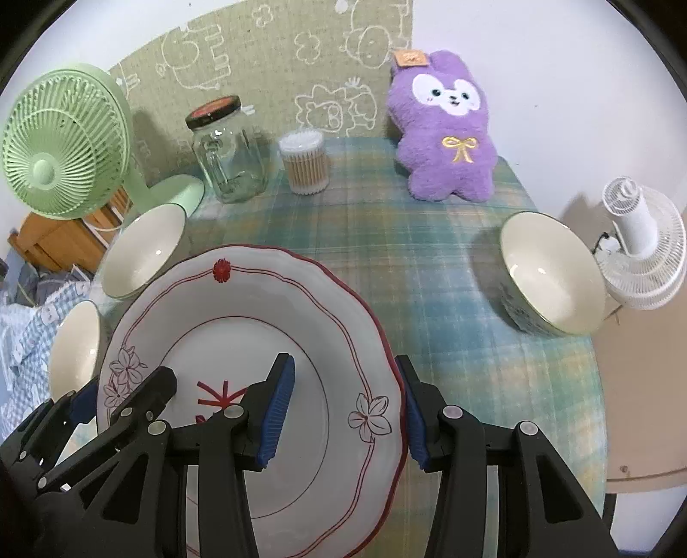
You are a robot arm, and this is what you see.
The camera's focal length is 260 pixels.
viewer distance to pixel (214, 199): 34.3cm
pixel (219, 186) camera range: 30.1cm
pixel (367, 174) z distance from camera: 33.6cm
pixel (131, 237) distance to camera: 23.9cm
more remote of pixel (346, 313) and pixel (294, 104): pixel (294, 104)
pixel (367, 174) to pixel (406, 313) dist: 21.0cm
direct distance pixel (346, 313)–pixel (219, 186): 29.1cm
depth to pixel (406, 313): 23.0cm
